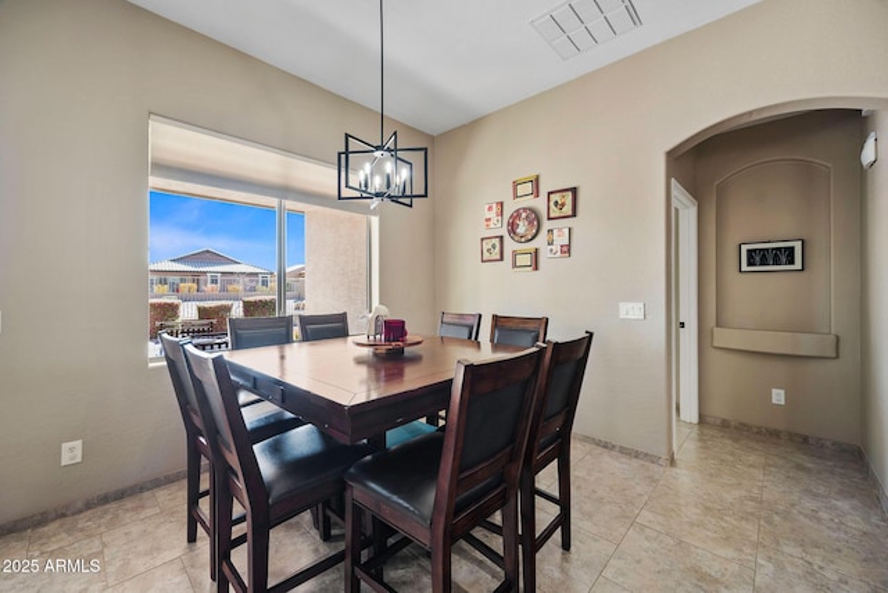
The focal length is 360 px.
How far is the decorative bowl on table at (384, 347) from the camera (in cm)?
195.1
